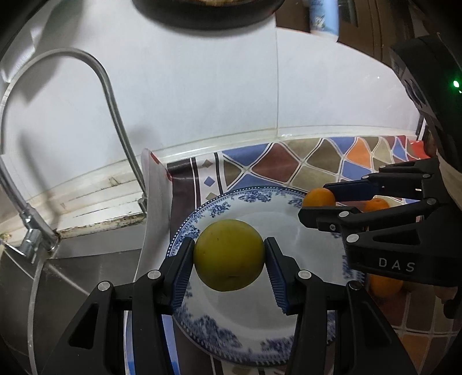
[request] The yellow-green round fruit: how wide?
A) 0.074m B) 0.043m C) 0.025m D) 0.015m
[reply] B
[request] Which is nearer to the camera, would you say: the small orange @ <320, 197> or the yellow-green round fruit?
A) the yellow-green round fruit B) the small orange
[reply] A
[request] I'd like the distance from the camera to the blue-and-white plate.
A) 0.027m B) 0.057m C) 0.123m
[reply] C
